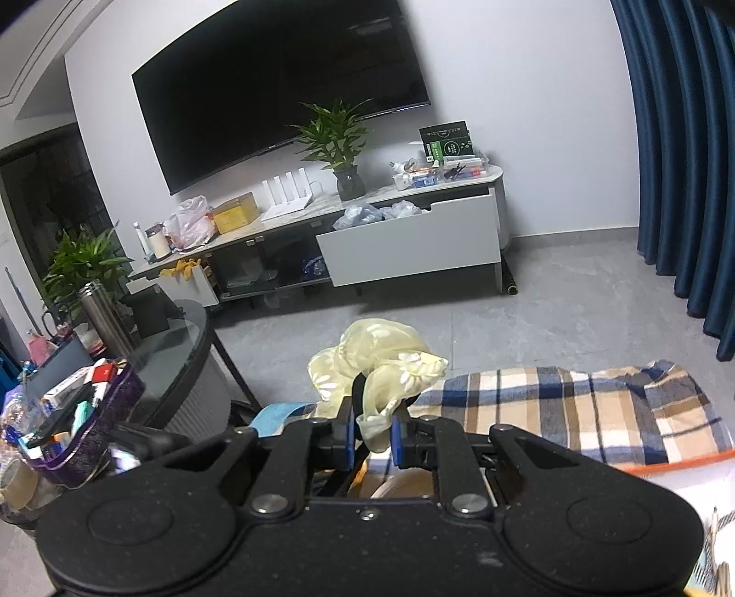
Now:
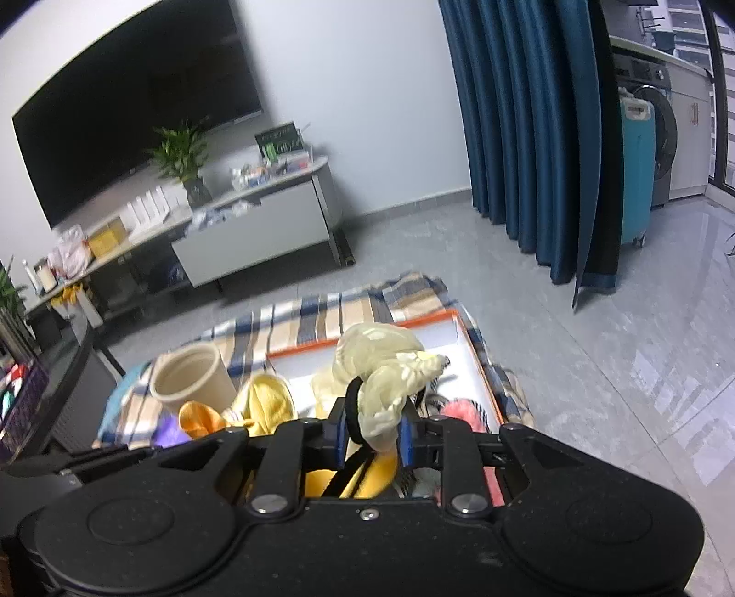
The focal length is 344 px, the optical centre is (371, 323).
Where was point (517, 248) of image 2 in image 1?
[684, 308]
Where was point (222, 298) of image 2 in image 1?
[360, 303]
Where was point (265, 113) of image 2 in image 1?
[431, 106]
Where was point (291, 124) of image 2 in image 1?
[462, 124]
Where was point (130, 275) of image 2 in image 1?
[258, 259]
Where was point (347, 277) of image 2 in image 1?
[509, 308]
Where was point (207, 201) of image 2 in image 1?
[362, 194]
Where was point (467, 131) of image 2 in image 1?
[644, 165]
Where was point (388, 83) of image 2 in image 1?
[564, 96]
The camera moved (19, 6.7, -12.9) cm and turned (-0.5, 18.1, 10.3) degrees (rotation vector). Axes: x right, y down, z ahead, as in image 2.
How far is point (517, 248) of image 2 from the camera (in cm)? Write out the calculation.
Same point in image 1: (684, 308)
Lens distortion: too large to triangulate
Depth by eye: about 126.7 cm
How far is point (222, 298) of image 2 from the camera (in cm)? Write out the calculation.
Same point in image 1: (360, 303)
Lens distortion: too large to triangulate
Depth by eye: about 150.6 cm
